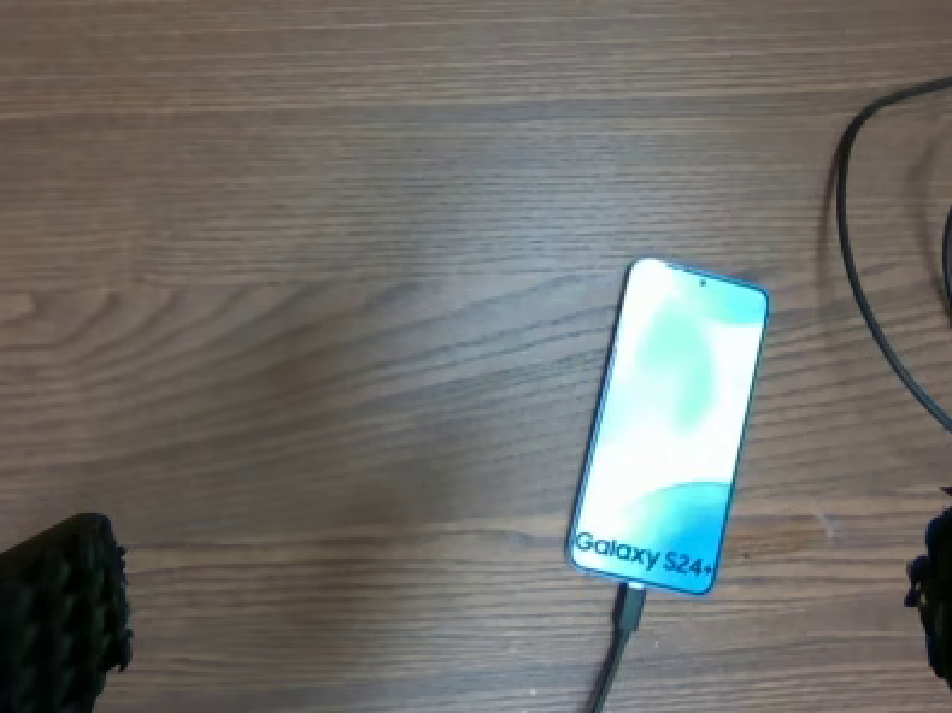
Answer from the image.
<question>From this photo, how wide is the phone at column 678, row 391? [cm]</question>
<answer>Somewhere near 7.5 cm.</answer>
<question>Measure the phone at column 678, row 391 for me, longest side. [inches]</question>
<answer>around 6.2 in</answer>
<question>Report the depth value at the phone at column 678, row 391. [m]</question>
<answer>Close to 0.395 m.</answer>
